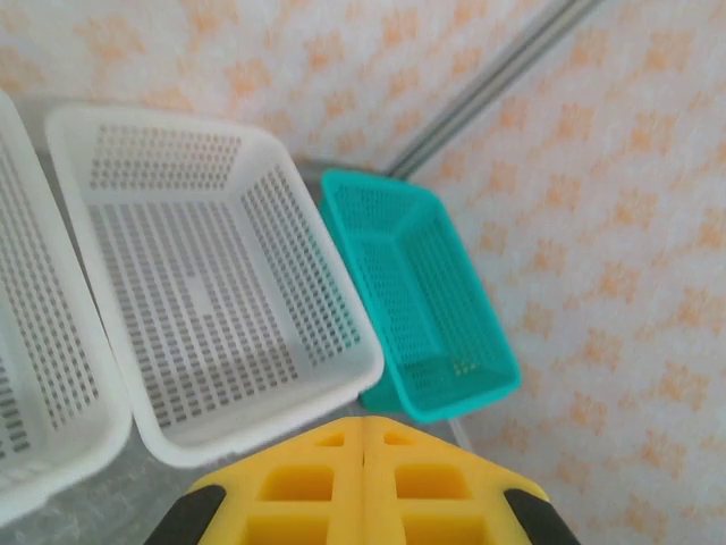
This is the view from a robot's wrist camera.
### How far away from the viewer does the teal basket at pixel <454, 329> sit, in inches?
28.3 in or so.

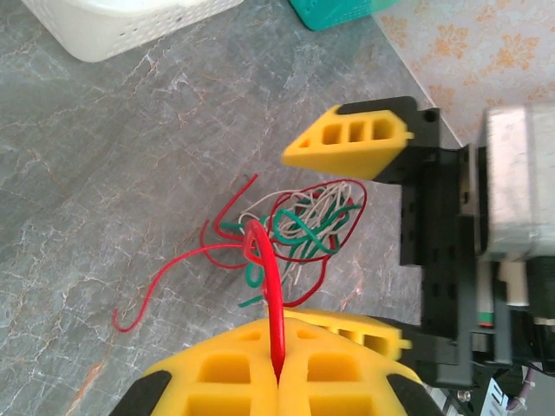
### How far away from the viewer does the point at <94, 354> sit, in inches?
8.2 in or so.

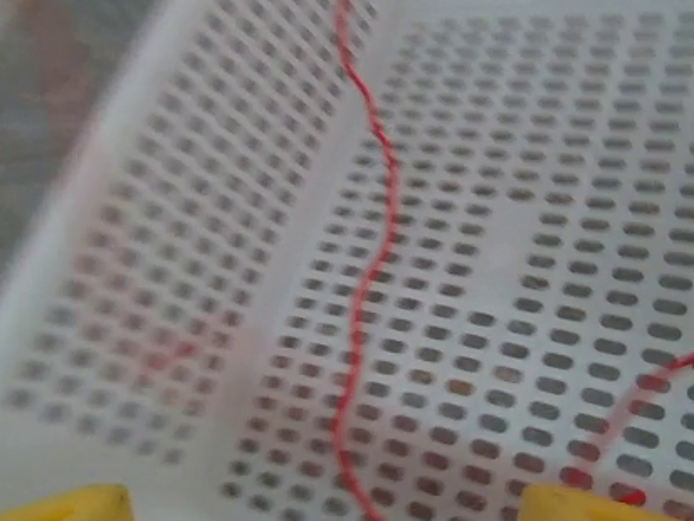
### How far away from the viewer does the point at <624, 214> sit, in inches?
10.0 in or so.

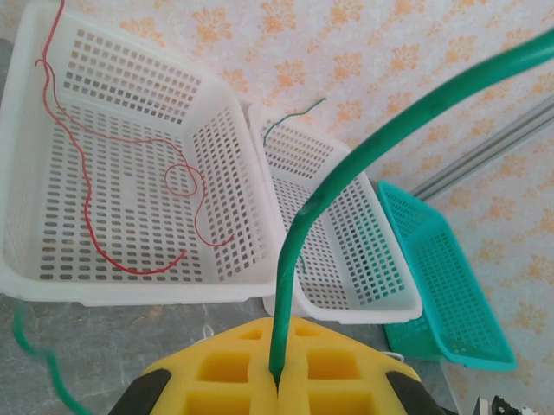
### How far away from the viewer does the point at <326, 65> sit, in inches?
21.4 in or so.

